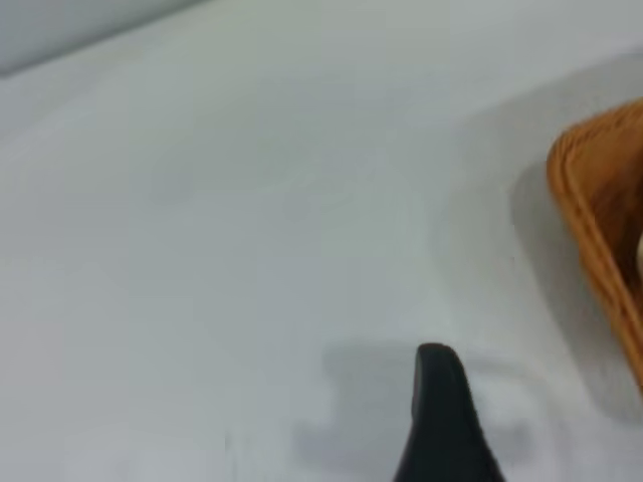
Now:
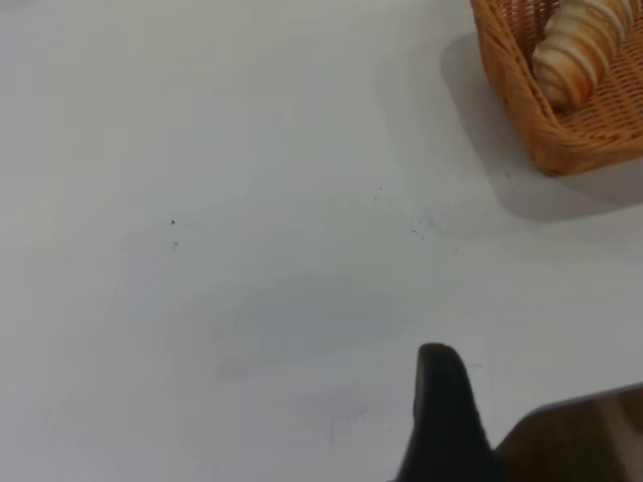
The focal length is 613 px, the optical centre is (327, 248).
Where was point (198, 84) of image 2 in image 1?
[220, 275]
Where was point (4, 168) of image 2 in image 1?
[27, 405]
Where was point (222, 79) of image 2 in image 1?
[246, 266]
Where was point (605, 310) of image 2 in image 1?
out of view
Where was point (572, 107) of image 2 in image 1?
out of view
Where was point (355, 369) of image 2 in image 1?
out of view
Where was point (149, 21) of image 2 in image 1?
[149, 187]
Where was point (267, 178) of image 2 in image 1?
[315, 401]
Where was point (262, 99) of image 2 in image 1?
[296, 291]
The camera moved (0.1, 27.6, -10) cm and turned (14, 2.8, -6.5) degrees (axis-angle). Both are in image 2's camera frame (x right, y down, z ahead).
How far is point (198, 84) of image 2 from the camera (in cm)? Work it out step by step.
In image 1: (220, 275)
Lens distortion: small
Corrected for the turn = (220, 275) rotated by (-14, -2.8, 6.5) degrees = (173, 416)
Disparity in y = 416 - 84 = 332 px
Pixels from centre = 416 - 248 = 168 px
Depth = (focal length · move down - pixels from centre · move ahead) / disparity = (613 · 27.6 - 168 · (-10)) / 332 = (16918.8 - (-1680)) / 332 = 18598.8 / 332 = 56.0 cm
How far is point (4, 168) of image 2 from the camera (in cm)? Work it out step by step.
In image 1: (27, 405)
Lens distortion: small
Corrected for the turn = (27, 405) rotated by (-14, -2.8, 6.5) degrees = (-69, 543)
Disparity in y = 543 - 168 = 375 px
Pixels from centre = 543 - 248 = 295 px
Depth = (focal length · move down - pixels from centre · move ahead) / disparity = (613 · 27.6 - 295 · (-10)) / 375 = (16918.8 - (-2950)) / 375 = 19868.8 / 375 = 53.0 cm
